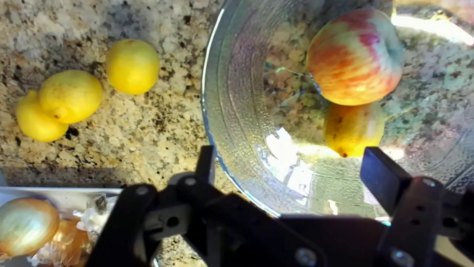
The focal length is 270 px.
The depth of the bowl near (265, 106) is 335 mm.
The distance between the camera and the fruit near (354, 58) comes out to 210 mm.
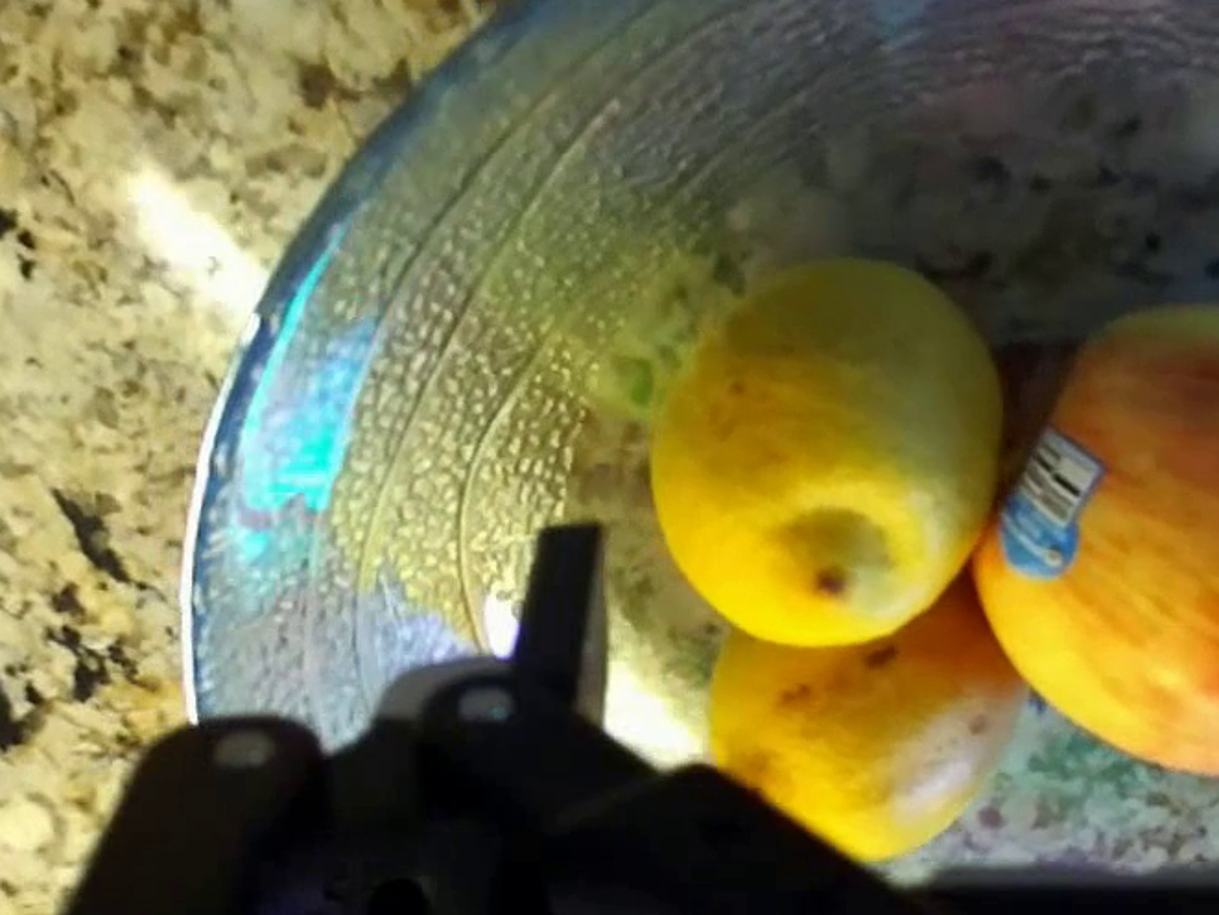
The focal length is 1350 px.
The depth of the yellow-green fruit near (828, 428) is 211 mm.
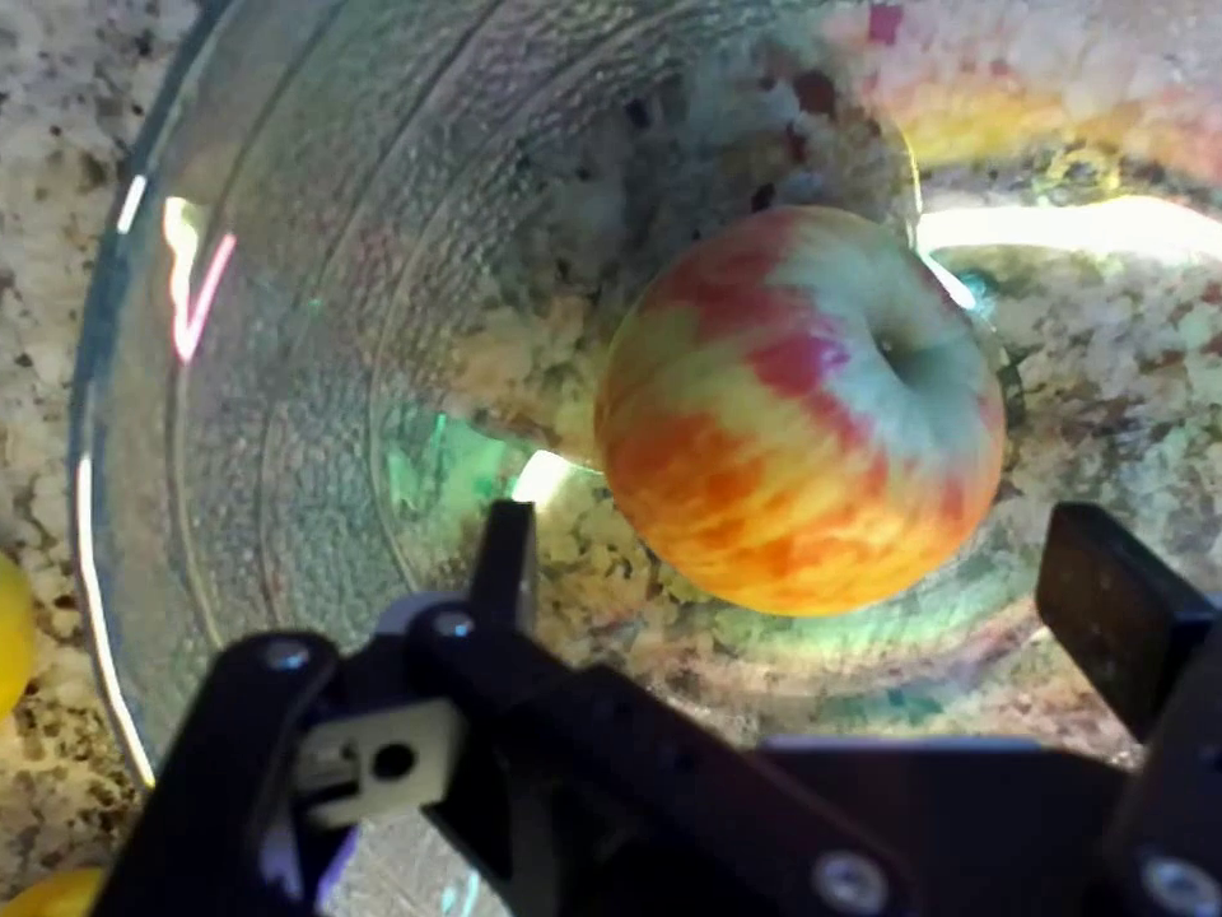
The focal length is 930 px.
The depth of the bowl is 181 mm.
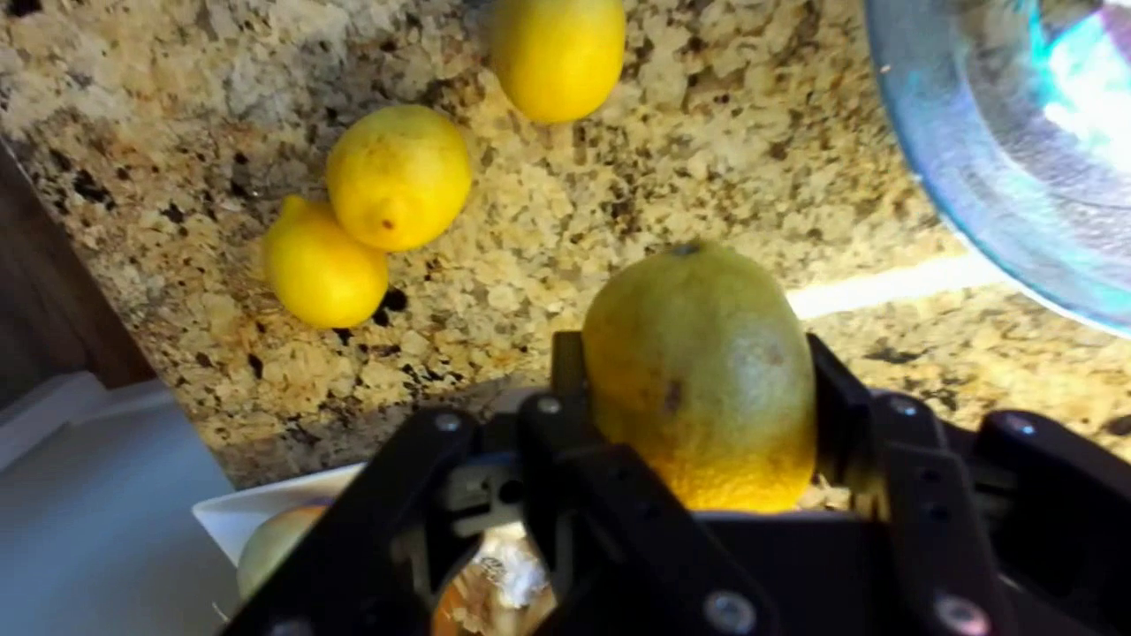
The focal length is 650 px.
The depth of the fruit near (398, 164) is 273 mm.
